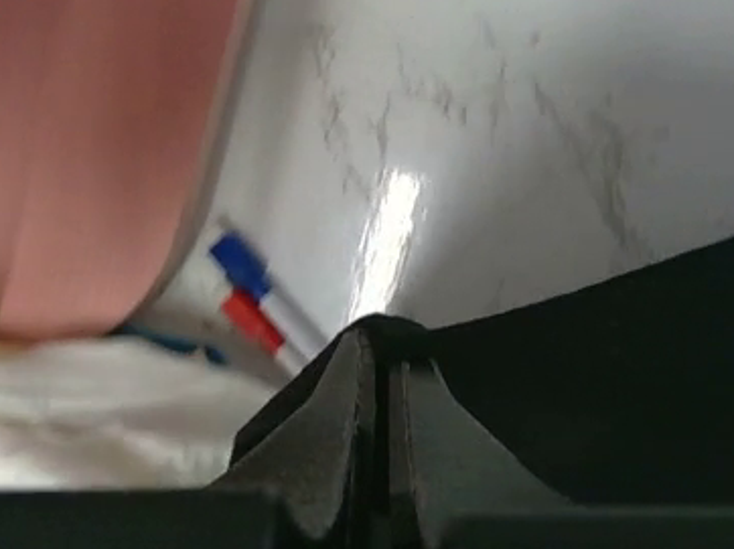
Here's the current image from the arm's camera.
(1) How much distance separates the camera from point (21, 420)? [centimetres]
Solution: Its depth is about 34 centimetres.
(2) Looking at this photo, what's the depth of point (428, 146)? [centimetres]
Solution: I'd say 34 centimetres.
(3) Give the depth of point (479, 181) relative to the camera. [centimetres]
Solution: It's about 34 centimetres away.
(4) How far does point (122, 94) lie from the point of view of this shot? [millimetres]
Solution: That's 339 millimetres.
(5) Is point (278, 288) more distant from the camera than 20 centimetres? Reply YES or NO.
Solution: YES
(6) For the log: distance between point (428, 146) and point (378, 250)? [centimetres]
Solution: Straight line: 5 centimetres.
